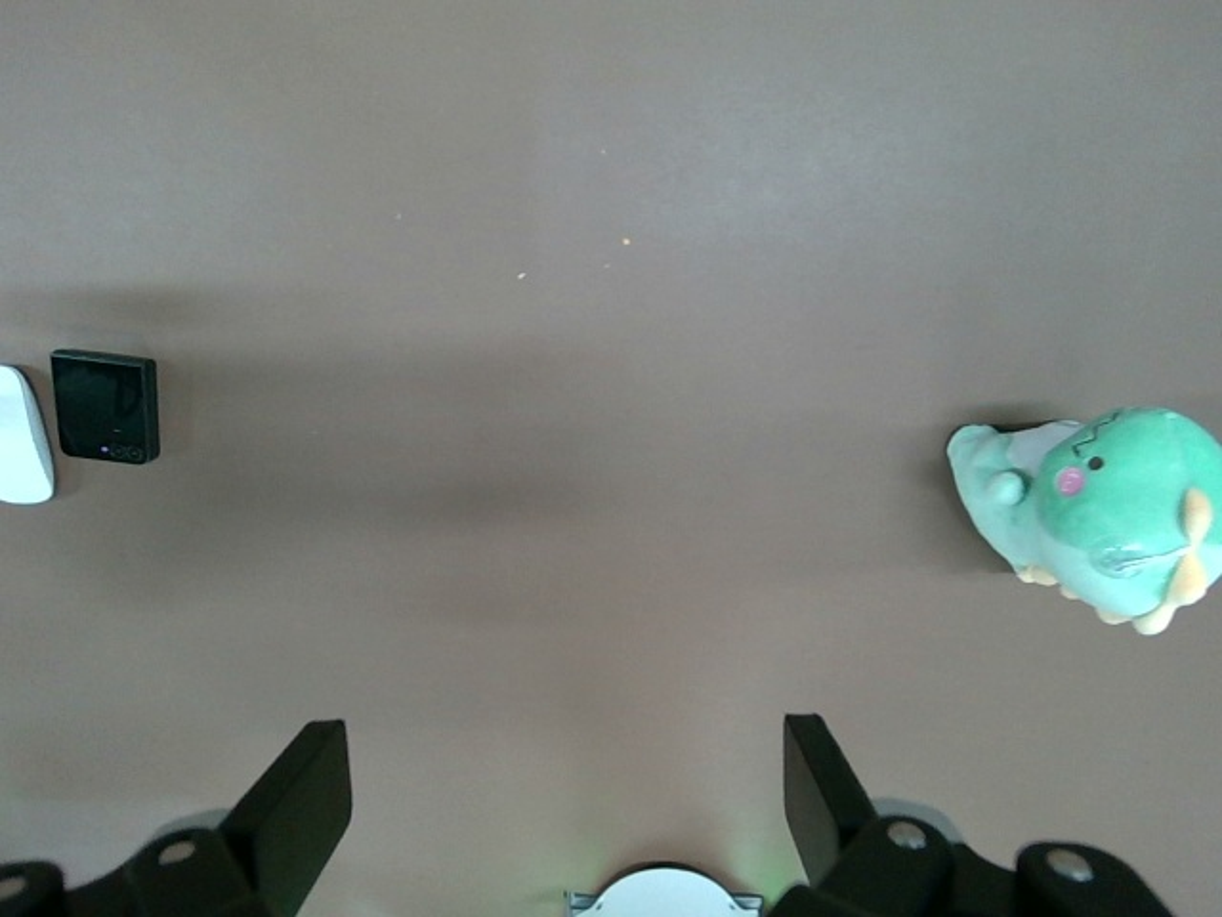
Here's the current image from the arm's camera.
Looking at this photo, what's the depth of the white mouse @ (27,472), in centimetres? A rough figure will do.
58 cm.
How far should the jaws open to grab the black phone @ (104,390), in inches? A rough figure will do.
3 in.
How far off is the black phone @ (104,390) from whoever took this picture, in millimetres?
566 mm.
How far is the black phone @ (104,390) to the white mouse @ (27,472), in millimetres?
100 mm.
